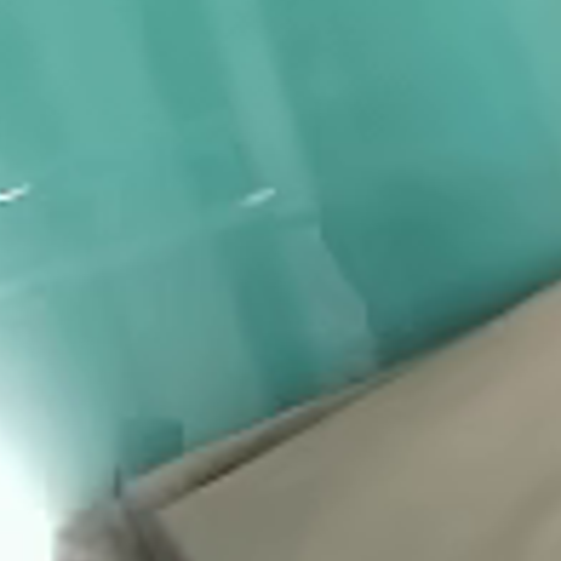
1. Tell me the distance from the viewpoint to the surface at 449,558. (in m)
0.423 m.
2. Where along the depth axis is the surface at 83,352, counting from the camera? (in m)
0.432 m.
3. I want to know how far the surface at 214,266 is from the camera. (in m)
0.440 m.
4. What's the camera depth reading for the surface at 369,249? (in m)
0.443 m.
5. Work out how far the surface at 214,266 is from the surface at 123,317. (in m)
0.033 m.
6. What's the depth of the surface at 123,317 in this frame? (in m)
0.435 m.
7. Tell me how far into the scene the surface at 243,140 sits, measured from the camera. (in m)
0.446 m.
